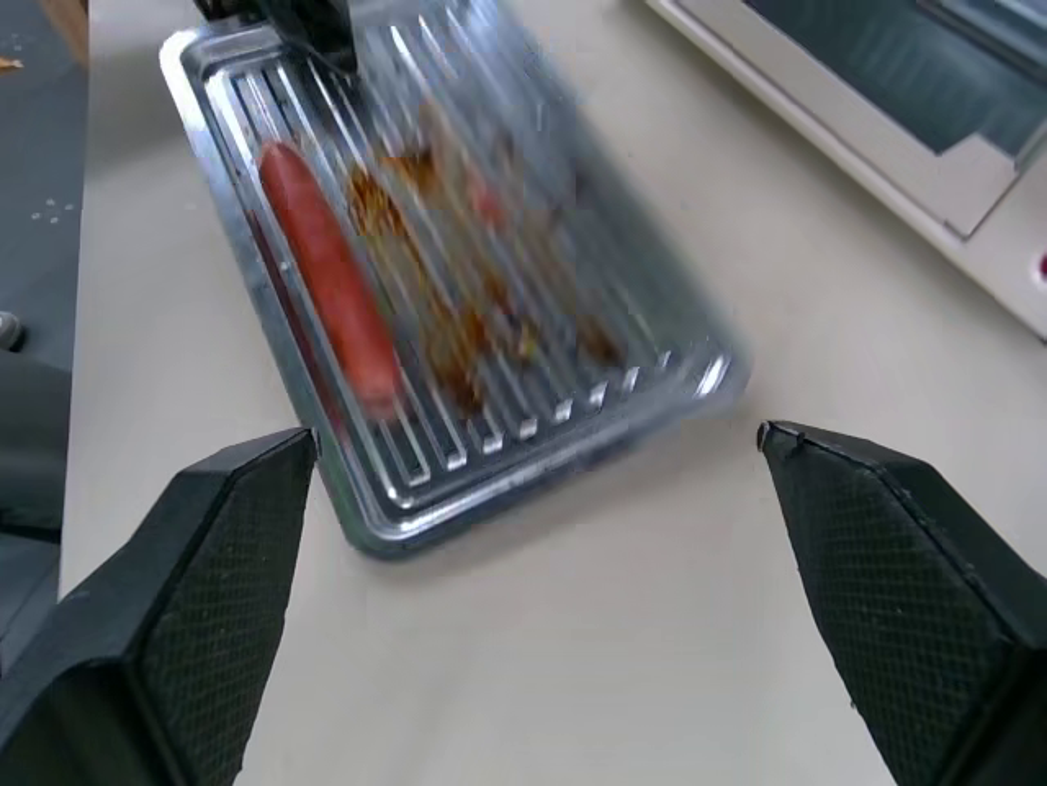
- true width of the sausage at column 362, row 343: 2 cm
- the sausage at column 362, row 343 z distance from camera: 21 cm
